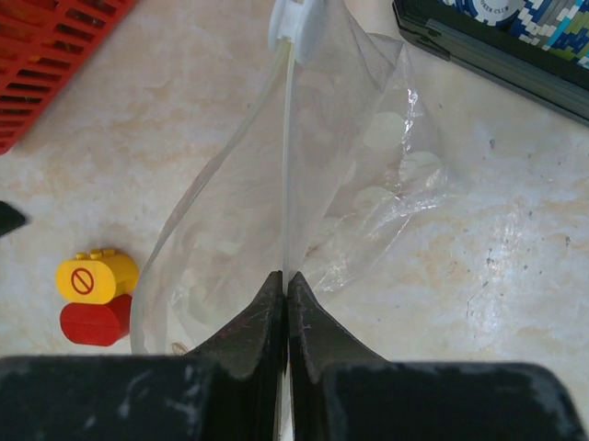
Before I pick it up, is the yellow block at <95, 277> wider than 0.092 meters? no
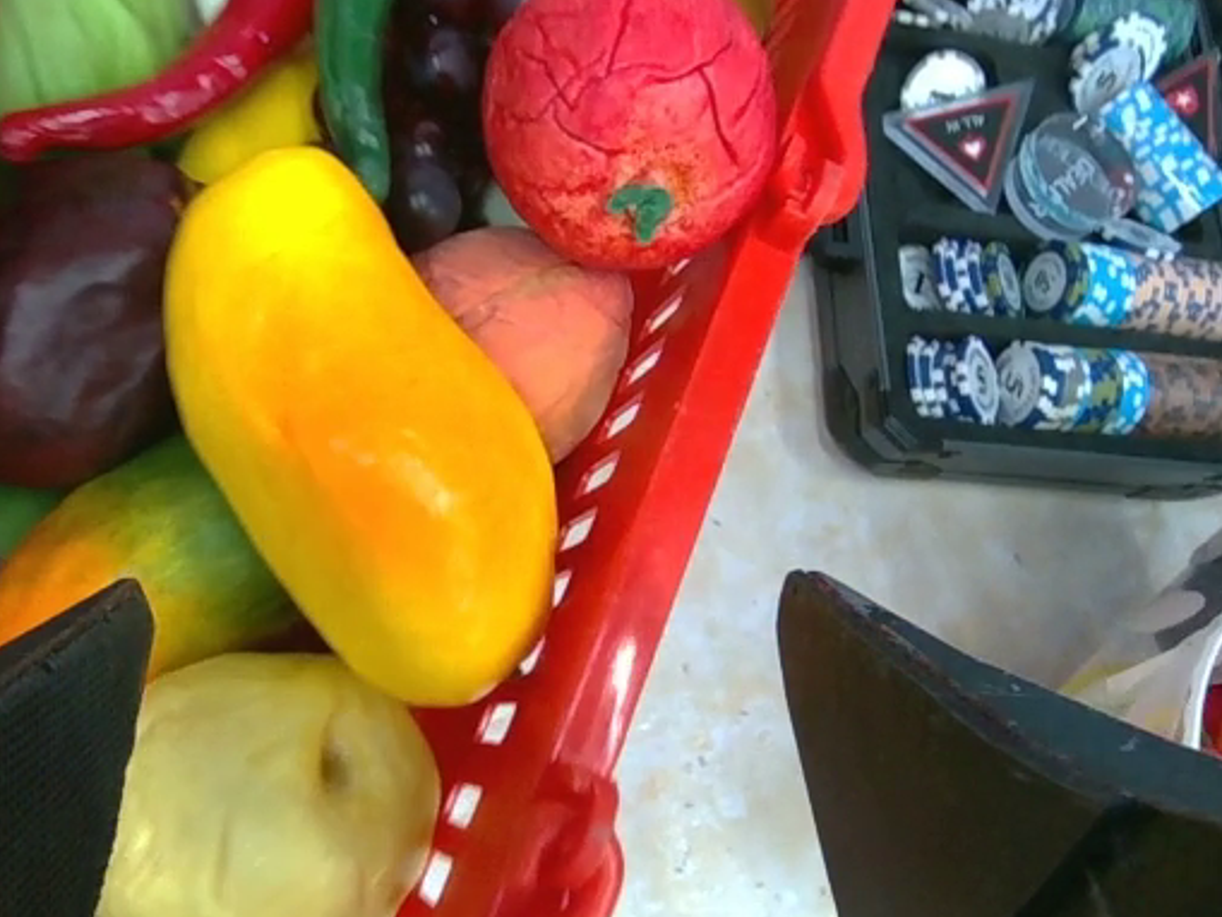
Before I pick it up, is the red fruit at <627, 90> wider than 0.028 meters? yes
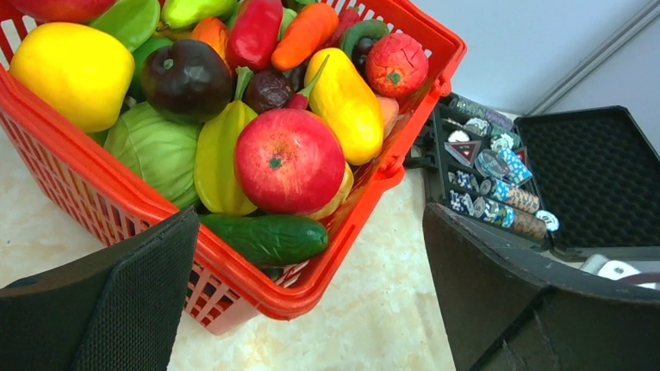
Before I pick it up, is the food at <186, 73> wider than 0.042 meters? yes
